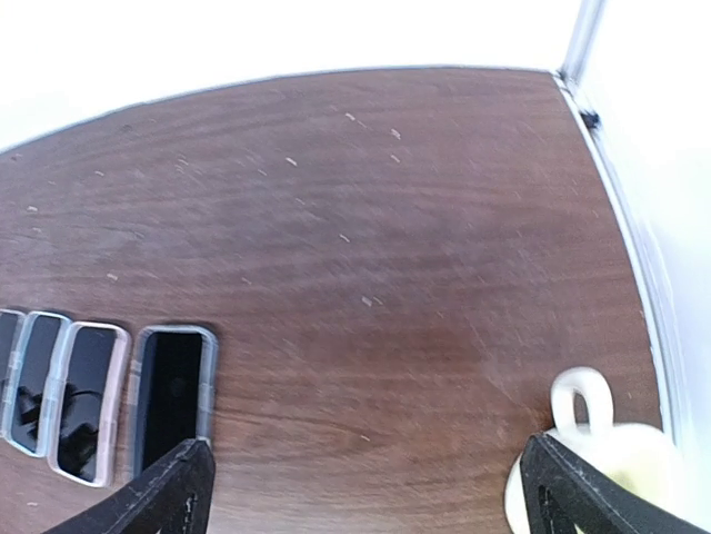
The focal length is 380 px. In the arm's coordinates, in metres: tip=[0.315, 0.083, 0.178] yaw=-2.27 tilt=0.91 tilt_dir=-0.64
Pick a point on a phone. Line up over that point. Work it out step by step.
Phone: at (87, 386)
Spot straight below the gripper: (388, 458)
Gap right in the picture: about -0.270 m
Gap up in the picture: about 0.038 m
Picture right, in the arm's axes = (cos(yaw), sin(yaw)) = (cos(-2.27), sin(-2.27)) = (-0.644, -0.765)
Picture up, in the arm's axes = (-sin(yaw), cos(yaw)) = (0.765, -0.644)
Move = gap right * picture right + gap up * picture up = -0.270 * (-0.644, -0.765) + 0.038 * (0.765, -0.644) = (0.203, 0.182) m
Goal = tip + move = (0.315, 0.083) + (0.203, 0.182) = (0.518, 0.265) m
Distance to move = sqrt(0.203^2 + 0.182^2) = 0.273 m
Already lined up (within 0.02 m)? 0.273 >= 0.02, so no
